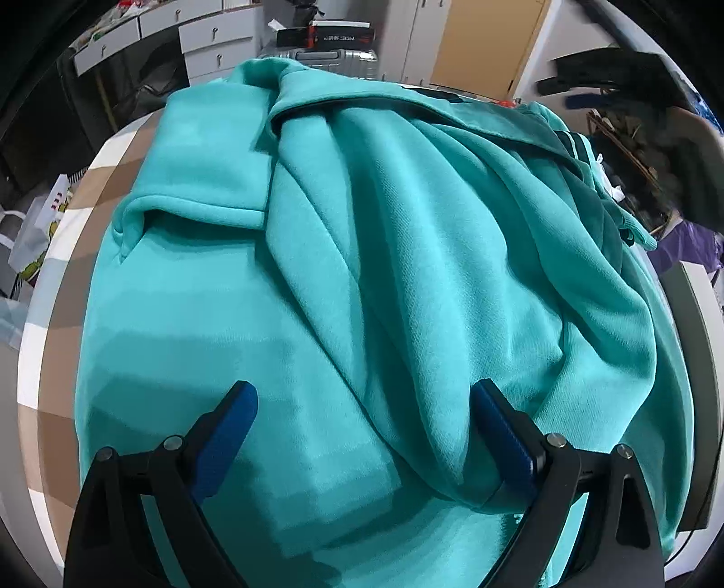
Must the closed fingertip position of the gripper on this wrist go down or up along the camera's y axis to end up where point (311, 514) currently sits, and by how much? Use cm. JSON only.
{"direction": "down", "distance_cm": 4.1}

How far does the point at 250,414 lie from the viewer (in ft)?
0.303

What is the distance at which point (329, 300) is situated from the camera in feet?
0.349

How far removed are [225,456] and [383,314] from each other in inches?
3.01

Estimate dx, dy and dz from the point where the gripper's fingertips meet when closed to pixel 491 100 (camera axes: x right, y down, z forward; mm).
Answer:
(953, -1590, 1327)

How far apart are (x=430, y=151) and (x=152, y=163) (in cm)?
15.1

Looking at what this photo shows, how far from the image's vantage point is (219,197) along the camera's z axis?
0.117 m

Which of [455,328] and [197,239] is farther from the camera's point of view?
[197,239]

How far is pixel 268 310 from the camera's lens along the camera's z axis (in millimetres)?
116

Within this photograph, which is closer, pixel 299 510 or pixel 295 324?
pixel 299 510

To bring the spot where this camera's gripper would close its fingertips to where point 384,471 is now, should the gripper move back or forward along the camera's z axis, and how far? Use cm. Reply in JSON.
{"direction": "back", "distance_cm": 3.7}

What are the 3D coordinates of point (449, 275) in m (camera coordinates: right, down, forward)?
(0.032, -0.013, 0.099)

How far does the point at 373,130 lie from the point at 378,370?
4.11 inches

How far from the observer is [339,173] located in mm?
114

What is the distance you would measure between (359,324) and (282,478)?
2.64 inches

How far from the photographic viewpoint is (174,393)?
0.309 feet

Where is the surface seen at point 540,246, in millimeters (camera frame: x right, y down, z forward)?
(87, -31, 113)

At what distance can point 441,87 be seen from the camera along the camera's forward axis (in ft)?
4.529

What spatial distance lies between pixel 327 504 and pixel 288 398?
0.044 metres

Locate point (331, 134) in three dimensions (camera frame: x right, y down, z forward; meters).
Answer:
(-0.016, -0.090, 0.121)

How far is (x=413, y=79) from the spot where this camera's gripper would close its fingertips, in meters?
1.384

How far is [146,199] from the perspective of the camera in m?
0.104

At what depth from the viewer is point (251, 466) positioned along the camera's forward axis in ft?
0.287

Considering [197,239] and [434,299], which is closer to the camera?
[434,299]

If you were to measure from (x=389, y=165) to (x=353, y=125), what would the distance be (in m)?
0.037
